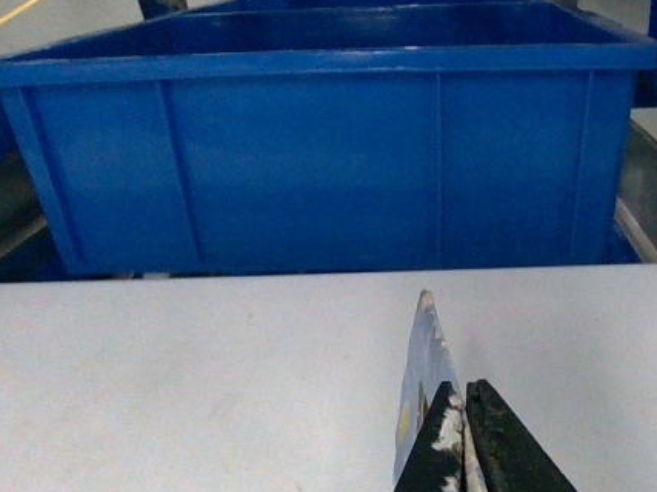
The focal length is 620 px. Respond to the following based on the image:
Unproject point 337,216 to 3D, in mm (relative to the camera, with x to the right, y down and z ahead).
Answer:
(8, -22, 470)

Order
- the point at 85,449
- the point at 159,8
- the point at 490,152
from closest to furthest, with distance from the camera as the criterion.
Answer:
the point at 85,449, the point at 490,152, the point at 159,8

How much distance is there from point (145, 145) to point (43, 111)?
7.4 centimetres

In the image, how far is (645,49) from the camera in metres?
0.373

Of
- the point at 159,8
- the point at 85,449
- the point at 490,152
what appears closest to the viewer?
the point at 85,449

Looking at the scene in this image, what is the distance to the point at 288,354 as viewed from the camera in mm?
365

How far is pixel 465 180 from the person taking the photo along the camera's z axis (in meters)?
0.442

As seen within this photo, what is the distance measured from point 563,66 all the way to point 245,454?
0.299m

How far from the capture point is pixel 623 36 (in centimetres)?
41.7

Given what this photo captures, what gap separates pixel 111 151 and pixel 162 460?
0.246 m

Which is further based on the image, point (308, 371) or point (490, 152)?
point (490, 152)

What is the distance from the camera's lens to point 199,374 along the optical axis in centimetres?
36.3

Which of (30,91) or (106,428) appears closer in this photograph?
(106,428)

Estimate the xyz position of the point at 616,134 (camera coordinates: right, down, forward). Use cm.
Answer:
(19.9, -7.8, 41.0)

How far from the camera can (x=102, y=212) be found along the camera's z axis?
1.646 ft

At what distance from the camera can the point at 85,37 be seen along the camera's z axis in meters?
0.592

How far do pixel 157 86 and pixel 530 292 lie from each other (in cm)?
28.3

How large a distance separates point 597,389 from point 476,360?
0.219 feet

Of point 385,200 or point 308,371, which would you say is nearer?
point 308,371

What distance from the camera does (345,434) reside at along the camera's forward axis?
1.028ft

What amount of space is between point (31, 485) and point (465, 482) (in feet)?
0.986

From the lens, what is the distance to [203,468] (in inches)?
12.24

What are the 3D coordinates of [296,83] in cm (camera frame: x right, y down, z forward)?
(-2.0, -10.9, 42.7)
